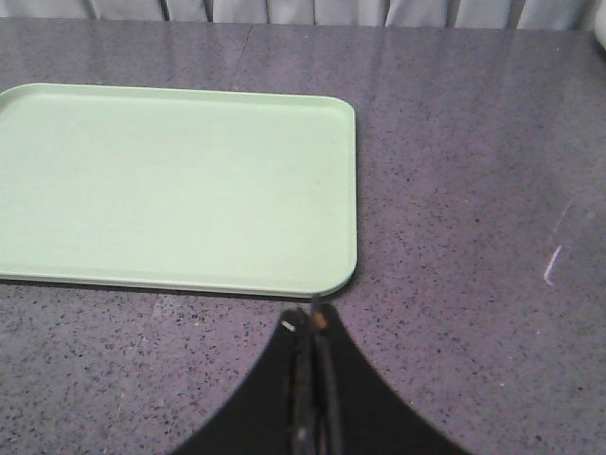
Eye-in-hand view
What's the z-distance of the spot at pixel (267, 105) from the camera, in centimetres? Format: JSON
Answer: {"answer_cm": 49.5}
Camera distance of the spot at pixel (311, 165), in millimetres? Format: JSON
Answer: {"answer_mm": 419}
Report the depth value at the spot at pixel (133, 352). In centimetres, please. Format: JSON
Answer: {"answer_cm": 28.6}
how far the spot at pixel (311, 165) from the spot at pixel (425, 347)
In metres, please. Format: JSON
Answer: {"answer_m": 0.194}
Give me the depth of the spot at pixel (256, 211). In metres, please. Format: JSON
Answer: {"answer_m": 0.374}
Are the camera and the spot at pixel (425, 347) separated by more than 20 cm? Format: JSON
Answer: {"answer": true}
